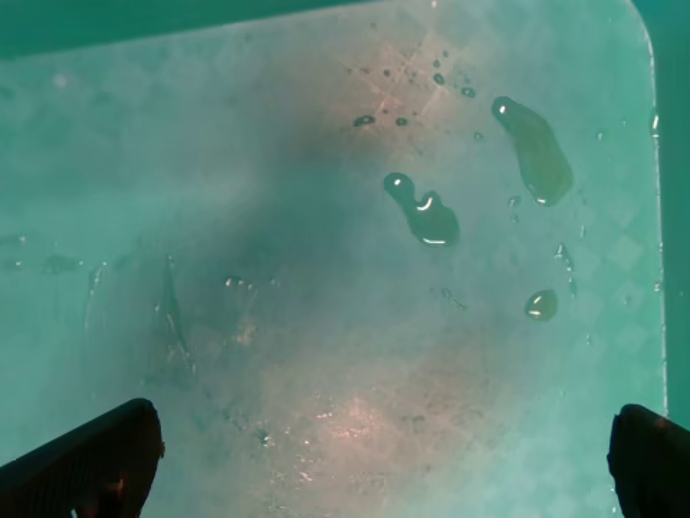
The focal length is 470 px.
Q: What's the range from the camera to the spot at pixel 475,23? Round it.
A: 15 cm
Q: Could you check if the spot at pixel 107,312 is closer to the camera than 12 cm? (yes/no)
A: No
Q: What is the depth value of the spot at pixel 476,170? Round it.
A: 16 cm
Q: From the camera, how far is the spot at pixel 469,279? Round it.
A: 17 cm
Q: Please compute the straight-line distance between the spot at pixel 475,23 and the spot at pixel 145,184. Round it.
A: 12 cm
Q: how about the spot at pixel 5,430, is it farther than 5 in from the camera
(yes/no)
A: Yes
